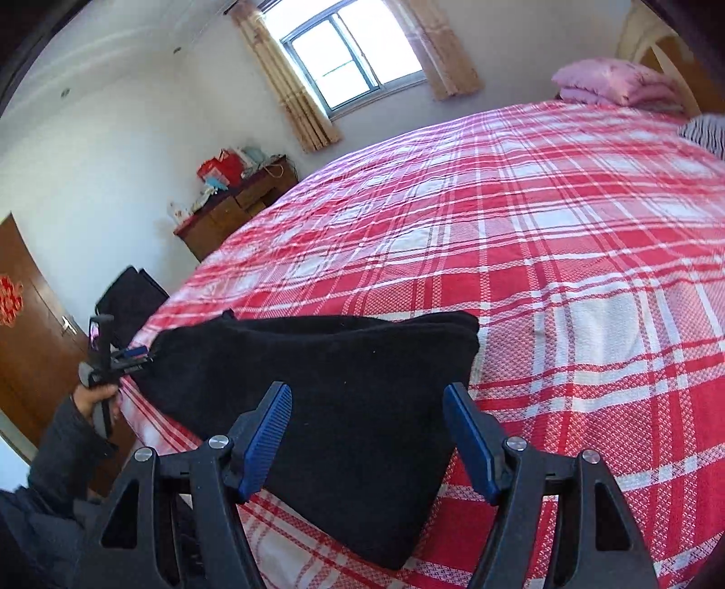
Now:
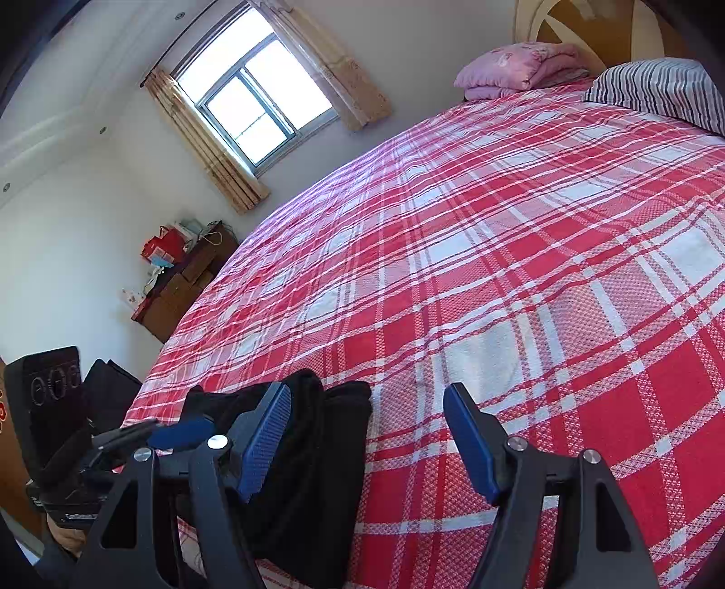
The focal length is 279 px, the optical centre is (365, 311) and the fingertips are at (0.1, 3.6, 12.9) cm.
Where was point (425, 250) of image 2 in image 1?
[530, 215]
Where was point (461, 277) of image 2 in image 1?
[573, 246]
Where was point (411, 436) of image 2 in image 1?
[525, 388]
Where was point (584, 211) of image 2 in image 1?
[683, 228]
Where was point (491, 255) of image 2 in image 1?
[601, 236]
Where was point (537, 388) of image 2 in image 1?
[656, 362]
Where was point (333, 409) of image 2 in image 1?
[437, 337]
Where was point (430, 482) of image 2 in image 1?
[551, 441]
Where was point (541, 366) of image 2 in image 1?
[659, 343]
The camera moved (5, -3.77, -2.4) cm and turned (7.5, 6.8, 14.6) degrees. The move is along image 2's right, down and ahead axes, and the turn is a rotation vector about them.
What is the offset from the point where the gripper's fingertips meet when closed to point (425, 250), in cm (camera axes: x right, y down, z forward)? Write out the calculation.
Same point in image 1: (530, 215)
Lens distortion: too large to triangulate
Depth by eye ≈ 29.8 cm
Right of the camera ≈ 6.7 cm
Down from the camera ≈ -6.8 cm
Offset = (right, down, depth) - fingertips = (6.7, -6.8, 29.8) - (0.1, 3.6, 12.9) = (6.6, -10.4, 16.9) cm
Would the fingertips close on that exact spot? no
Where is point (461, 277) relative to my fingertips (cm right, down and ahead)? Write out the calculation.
Same point in image 1: (573, 246)
Lens distortion: too large to triangulate
Depth by eye ≈ 22.5 cm
Right of the camera ≈ 8.1 cm
Down from the camera ≈ -2.9 cm
Offset = (right, down, depth) - fingertips = (8.1, -2.9, 22.5) - (0.1, 3.6, 12.9) = (8.0, -6.5, 9.6) cm
Would the fingertips close on that exact spot? no
